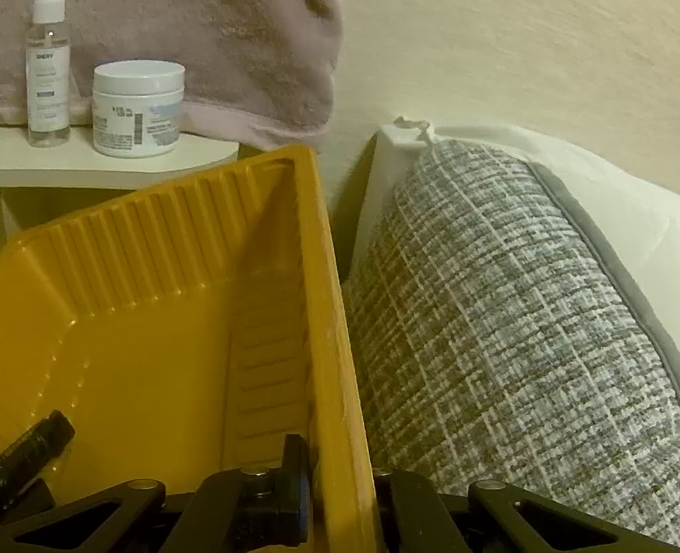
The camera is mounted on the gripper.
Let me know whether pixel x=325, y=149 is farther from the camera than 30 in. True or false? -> False
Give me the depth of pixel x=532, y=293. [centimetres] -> 20.9
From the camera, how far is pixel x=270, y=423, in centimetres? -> 18.8
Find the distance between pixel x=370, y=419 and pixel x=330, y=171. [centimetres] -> 25.9
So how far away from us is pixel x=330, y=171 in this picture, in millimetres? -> 445
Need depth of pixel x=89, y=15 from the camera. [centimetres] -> 29.4
